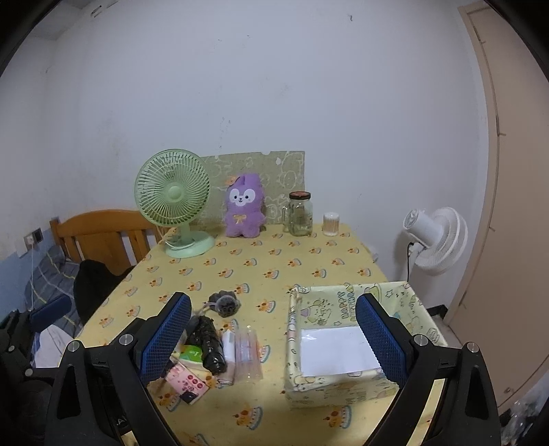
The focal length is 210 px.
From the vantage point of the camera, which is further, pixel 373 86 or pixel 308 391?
pixel 373 86

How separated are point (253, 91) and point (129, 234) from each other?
79.5 cm

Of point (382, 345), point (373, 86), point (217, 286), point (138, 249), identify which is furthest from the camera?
point (138, 249)

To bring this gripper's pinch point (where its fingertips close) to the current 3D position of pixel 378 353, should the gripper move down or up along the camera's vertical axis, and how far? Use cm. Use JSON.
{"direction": "down", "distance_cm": 1.8}

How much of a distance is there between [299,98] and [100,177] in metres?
0.930

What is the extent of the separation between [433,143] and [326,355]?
936 millimetres

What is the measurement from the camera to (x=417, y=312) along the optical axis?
0.772 ft

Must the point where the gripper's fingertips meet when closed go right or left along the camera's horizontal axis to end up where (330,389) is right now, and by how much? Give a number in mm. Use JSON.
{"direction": "right", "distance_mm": 60}

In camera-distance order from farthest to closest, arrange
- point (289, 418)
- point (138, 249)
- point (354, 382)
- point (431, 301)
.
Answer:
point (431, 301), point (138, 249), point (289, 418), point (354, 382)

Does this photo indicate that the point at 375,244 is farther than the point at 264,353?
Yes

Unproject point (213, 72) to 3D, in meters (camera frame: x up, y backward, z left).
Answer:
(0.597, -0.578, 0.214)

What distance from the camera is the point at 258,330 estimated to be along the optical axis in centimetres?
35.0

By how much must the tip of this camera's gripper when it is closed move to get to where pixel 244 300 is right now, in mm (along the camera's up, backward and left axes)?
(-98, -299, 60)

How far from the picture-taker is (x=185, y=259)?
0.592m

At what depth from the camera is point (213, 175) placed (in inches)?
29.23

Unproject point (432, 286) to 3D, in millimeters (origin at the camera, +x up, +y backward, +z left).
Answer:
(-298, -965, -946)

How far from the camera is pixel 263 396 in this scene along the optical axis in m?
0.230

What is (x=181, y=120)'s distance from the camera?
2.136ft

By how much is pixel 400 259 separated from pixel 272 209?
0.660 m

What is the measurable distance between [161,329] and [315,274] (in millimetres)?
454

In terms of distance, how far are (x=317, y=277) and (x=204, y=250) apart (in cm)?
35.4

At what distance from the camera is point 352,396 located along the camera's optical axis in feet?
0.610

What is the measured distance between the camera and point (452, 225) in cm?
56.8

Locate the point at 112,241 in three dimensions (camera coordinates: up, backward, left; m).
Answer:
(-0.023, -0.816, 0.781)

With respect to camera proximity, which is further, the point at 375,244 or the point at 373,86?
the point at 375,244

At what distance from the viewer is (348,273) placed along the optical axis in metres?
0.493

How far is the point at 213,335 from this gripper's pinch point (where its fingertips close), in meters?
0.191
